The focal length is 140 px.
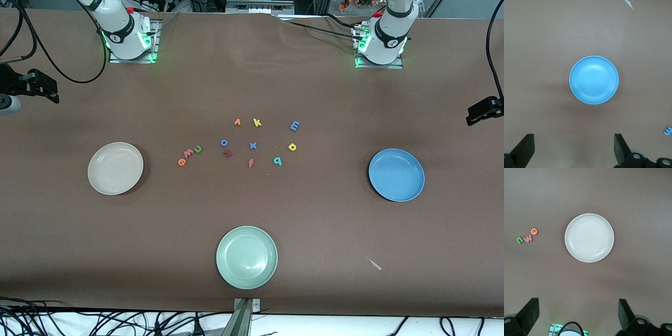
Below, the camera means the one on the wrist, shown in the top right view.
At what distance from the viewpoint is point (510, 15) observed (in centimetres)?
52.5

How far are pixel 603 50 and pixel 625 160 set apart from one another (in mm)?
483

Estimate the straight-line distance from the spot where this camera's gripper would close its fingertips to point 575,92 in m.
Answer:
0.40

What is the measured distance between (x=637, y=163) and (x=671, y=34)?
1.903ft

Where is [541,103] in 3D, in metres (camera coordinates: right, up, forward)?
(-0.207, -0.086, 0.589)

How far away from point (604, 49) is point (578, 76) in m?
0.15

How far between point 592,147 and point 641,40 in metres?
0.51

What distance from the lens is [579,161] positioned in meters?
0.64

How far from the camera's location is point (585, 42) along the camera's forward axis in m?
0.54

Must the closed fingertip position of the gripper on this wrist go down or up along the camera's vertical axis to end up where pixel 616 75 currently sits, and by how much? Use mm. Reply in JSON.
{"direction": "up", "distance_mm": 97}

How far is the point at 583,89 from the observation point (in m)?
0.57

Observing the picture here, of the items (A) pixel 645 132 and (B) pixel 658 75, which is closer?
(B) pixel 658 75

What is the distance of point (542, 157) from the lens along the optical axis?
638mm

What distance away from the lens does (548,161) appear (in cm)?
64.1

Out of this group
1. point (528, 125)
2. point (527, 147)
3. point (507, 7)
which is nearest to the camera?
point (527, 147)

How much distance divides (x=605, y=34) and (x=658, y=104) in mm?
371

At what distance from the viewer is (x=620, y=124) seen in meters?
0.60

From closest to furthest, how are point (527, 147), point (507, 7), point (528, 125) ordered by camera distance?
point (527, 147)
point (507, 7)
point (528, 125)

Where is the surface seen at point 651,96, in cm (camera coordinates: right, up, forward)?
(27.0, -5.4, 58.0)

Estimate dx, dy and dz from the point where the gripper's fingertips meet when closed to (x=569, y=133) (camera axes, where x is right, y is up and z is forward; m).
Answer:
(-0.069, -0.161, 0.450)

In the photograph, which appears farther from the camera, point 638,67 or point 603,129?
point 603,129

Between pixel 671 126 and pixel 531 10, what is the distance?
0.76 metres

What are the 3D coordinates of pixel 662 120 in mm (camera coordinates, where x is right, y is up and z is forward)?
(326, -162, 601)

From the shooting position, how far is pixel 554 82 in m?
0.57

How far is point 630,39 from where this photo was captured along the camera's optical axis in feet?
1.77

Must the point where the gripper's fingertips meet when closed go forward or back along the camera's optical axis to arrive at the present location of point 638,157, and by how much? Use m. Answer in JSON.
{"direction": "back", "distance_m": 0.060}

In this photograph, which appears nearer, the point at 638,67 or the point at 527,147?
the point at 527,147
